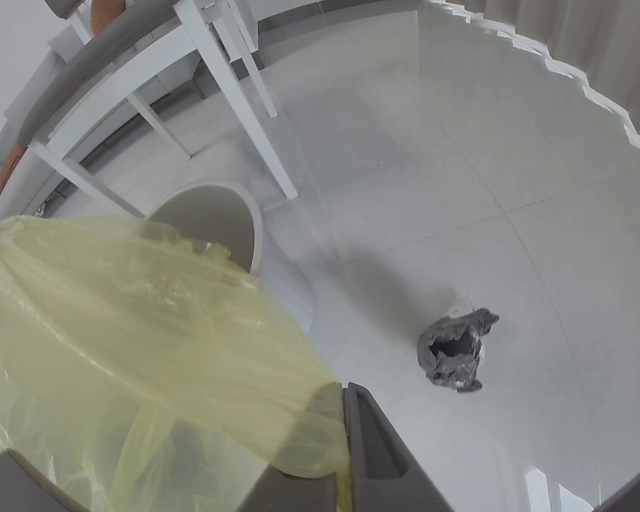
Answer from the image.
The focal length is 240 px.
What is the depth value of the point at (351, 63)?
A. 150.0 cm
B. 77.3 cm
B. 77.3 cm
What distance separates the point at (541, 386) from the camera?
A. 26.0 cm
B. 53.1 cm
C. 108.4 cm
A. 26.0 cm
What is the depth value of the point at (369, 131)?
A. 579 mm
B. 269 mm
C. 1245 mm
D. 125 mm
A. 579 mm
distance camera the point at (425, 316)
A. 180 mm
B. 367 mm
B. 367 mm
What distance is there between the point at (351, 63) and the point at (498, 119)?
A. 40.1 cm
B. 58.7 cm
B. 58.7 cm
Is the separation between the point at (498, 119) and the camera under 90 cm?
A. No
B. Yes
B. Yes
